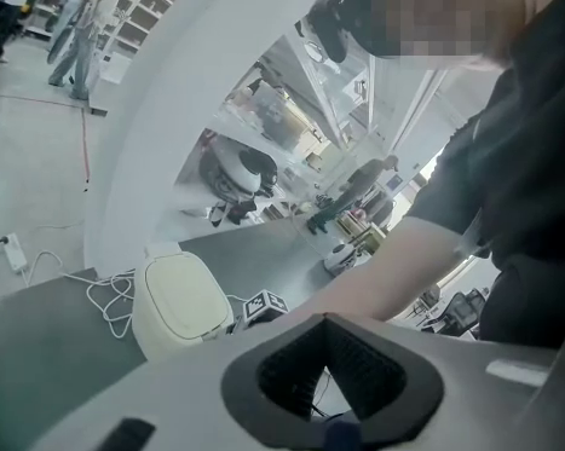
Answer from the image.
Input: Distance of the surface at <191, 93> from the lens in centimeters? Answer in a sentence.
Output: The estimated depth of the surface at <191, 93> from the camera is 39.9 cm.
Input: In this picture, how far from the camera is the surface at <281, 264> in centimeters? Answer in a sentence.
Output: The range from the camera to the surface at <281, 264> is 149.7 cm.
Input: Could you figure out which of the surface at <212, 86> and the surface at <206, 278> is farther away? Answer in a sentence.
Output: Looking at the surface at <212, 86> and the surface at <206, 278>, the one further back is the surface at <206, 278>.
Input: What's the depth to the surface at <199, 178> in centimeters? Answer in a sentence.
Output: From the lens, the surface at <199, 178> is about 106.2 cm away.
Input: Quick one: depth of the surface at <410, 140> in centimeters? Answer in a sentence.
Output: The camera sees the surface at <410, 140> at a depth of 408.7 cm.
